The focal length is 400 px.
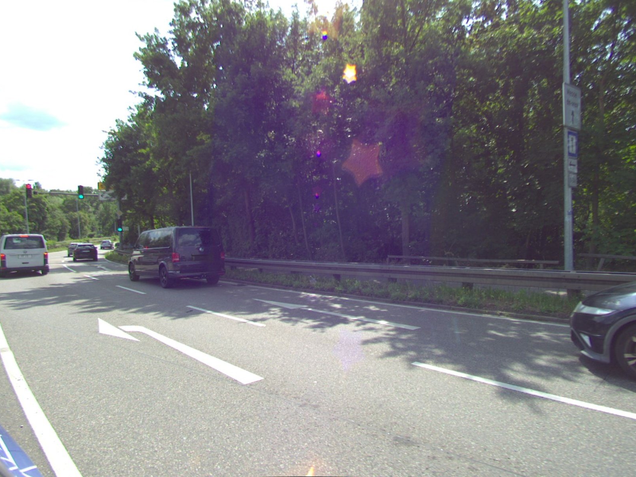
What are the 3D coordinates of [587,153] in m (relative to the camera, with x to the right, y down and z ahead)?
(6.96, -2.14, 10.39)

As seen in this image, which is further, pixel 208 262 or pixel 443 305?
pixel 208 262

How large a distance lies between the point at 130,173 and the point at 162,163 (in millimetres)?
6330

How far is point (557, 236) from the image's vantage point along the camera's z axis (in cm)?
1572

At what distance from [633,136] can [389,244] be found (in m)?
11.0

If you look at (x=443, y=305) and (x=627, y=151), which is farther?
(x=627, y=151)

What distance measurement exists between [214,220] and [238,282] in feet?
41.6

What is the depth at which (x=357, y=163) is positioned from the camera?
1822 cm

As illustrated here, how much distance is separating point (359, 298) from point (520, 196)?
24.1ft

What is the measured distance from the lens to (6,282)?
16314 millimetres

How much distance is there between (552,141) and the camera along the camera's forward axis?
36.2 feet

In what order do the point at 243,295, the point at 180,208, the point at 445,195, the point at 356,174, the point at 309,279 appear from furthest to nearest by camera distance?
1. the point at 180,208
2. the point at 356,174
3. the point at 445,195
4. the point at 309,279
5. the point at 243,295

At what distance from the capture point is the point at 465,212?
15.3 metres

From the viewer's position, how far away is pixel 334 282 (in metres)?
11.0

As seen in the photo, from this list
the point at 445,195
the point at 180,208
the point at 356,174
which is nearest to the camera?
the point at 445,195

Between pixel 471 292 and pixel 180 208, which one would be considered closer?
pixel 471 292

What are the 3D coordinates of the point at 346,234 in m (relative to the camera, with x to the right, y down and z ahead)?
(1.29, -0.18, 18.57)

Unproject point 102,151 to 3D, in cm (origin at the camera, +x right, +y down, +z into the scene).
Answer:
(-1520, -598, 2763)

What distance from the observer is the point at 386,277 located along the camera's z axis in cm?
998

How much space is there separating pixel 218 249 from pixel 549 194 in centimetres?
970

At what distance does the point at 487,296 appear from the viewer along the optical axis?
8224mm

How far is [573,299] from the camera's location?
732 cm

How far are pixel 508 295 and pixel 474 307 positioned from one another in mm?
742
